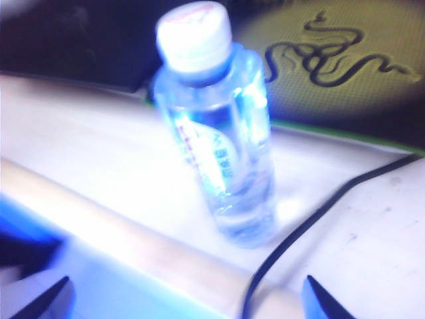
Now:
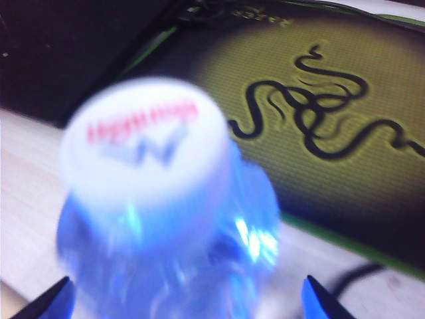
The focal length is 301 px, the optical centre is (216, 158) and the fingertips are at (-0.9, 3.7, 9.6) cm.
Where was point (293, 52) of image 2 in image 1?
[303, 19]
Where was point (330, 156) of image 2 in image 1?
[329, 84]
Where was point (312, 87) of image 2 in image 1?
[318, 41]
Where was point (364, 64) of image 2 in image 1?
[360, 18]
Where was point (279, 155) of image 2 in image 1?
[290, 89]
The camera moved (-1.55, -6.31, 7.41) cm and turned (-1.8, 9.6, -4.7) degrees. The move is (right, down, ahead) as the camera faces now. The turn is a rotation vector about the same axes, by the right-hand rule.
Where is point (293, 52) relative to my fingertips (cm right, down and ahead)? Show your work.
Same point in image 1: (303, 19)
Lens distortion: small
With the camera's turn undone = (303, 19) rotated by (1.8, -9.6, 4.7) degrees = (262, 18)
Disparity in y = 18 - 52 = -34 px
Pixels from centre = 18 - 158 = -140 px
Depth = (focal length × move down - pixels from centre × move ahead) / disparity = (301 × (-6.31) - (-140) × 7.41) / (-34) = (-1899.31 - (-1037.4)) / (-34) = -861.91 / (-34) = 25.4 cm
Right of the camera = (x - centre x) × depth / focal length = (293 - 216) × 25.4 / 301 = 6.5 cm
Down from the camera = (y - centre y) × depth / focal length = (52 - 158) × 25.4 / 301 = -8.9 cm
From the fingertips = (right, down, depth) - fingertips = (6.5, -8.9, 25.4) - (-0.9, 3.7, 9.6) = (7.4, -12.6, 15.8) cm
Between the fingers? no
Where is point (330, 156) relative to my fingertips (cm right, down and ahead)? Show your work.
Same point in image 1: (329, 84)
Lens distortion: small
With the camera's turn undone = (329, 84) rotated by (1.8, -9.6, 4.7) degrees = (281, 85)
Disparity in y = 85 - 156 = -71 px
Pixels from centre = 85 - 158 = -73 px
Depth = (focal length × move down - pixels from centre × move ahead) / disparity = (301 × (-6.31) - (-73) × 7.41) / (-71) = (-1899.31 - (-540.93)) / (-71) = -1358.38 / (-71) = 19.1 cm
Right of the camera = (x - centre x) × depth / focal length = (330 - 216) × 19.1 / 301 = 7.2 cm
Down from the camera = (y - centre y) × depth / focal length = (156 - 158) × 19.1 / 301 = -0.1 cm
From the fingertips = (right, down, depth) - fingertips = (7.2, -0.1, 19.1) - (-0.9, 3.7, 9.6) = (8.1, -3.8, 9.5) cm
Between the fingers? no
